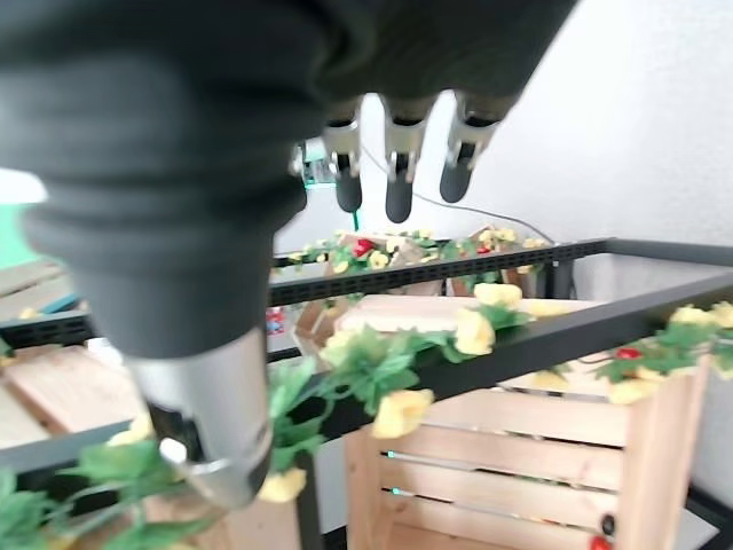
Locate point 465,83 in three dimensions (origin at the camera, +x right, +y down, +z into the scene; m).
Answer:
(0.027, -0.050, 0.086)

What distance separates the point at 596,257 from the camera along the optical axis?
89.4 cm

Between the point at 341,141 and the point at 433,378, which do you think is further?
the point at 433,378

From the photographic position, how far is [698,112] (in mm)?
672

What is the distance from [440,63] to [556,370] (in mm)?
290

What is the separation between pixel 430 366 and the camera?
0.708 ft

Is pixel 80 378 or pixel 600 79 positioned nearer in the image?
pixel 80 378

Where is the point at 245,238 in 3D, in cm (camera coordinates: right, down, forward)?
(-1.7, -0.9, 6.0)

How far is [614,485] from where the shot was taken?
0.49 m

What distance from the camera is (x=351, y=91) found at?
0.08 m

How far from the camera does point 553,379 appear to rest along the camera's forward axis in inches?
11.96

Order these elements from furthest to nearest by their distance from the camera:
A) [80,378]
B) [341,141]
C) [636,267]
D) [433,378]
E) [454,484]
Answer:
[636,267] > [454,484] > [80,378] > [433,378] > [341,141]

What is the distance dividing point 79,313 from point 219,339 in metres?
0.48

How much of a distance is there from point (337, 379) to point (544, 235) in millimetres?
1020

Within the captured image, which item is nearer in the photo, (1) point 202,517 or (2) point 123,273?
(2) point 123,273

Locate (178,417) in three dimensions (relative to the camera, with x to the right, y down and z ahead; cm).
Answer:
(-3.6, 2.6, 7.7)

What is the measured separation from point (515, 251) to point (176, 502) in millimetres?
741

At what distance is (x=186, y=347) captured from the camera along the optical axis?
6.7cm

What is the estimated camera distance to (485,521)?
561mm

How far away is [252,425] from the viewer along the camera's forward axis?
0.278ft

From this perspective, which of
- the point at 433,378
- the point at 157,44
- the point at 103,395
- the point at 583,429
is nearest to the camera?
the point at 157,44

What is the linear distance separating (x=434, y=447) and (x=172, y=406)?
22.40 inches

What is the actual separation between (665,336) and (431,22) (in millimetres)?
376
